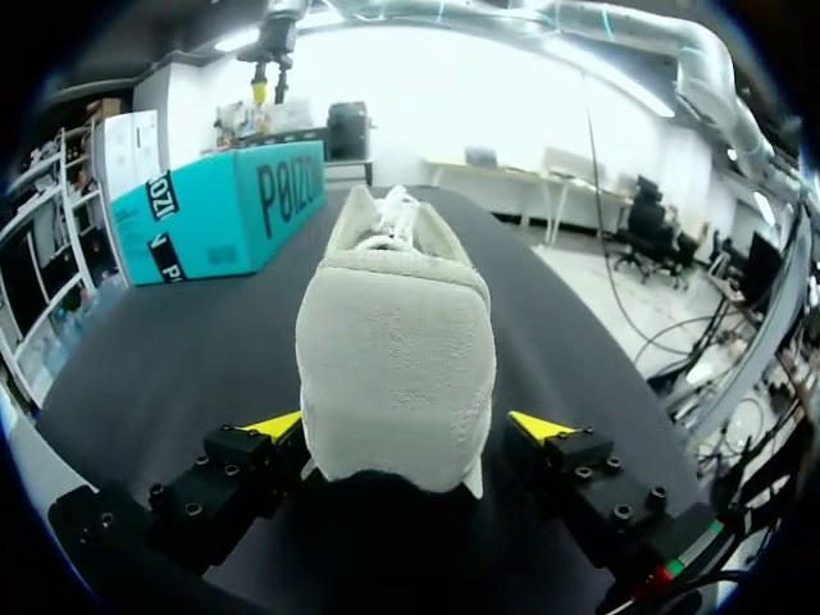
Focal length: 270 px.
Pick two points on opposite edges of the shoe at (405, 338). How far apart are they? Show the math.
True span: about 4.7 cm
Opposite edges: (297, 326), (495, 348)
Span in the image = sqrt((495 - 297)^2 + (348 - 326)^2) = 199 px
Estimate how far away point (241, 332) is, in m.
0.210
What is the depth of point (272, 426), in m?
0.084
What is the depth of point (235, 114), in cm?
203.2
